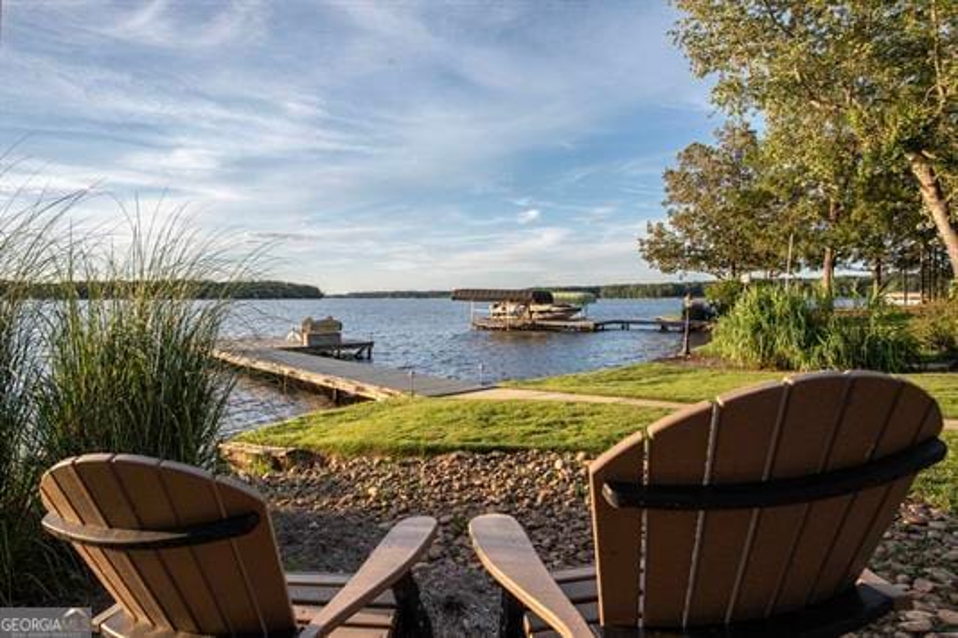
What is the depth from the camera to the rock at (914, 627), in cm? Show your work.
Edge pixels: (899, 627), (933, 625)
True size across the line of sight ≈ 12.7 cm
Size in pixels = √((933 − 899)² + (627 − 625)²) = 34 px
Focal length ≈ 630 px
Distance from the camera = focal length × true size / size in pixels = 630 × 12.7 / 34 = 235.3 cm
